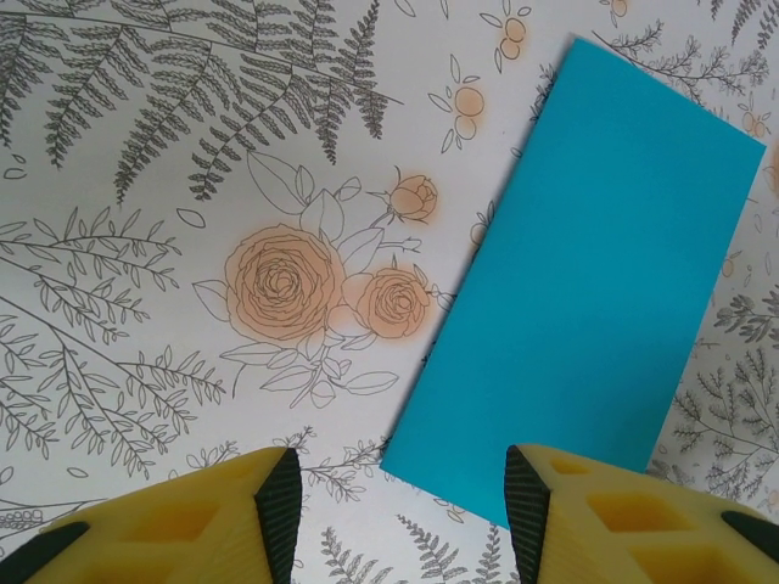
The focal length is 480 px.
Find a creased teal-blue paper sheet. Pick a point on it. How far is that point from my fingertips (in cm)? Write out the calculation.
Where the fingertips would meet: at (402, 466), depth ≈ 9.4 cm
Creased teal-blue paper sheet: at (566, 340), depth ≈ 18.6 cm
Forward = object depth − fingertip depth = 18.6 − 9.4 = 9.2 cm
Right of the fingertips ≈ 6.6 cm
Down from the fingertips ≈ -1.6 cm
Distance = √(forward² + right² + down²) = √(9.2² + 6.6² + (-1.6)²) = 11.4 cm
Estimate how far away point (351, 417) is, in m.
0.174
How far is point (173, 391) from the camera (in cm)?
15.1
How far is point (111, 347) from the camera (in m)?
0.143
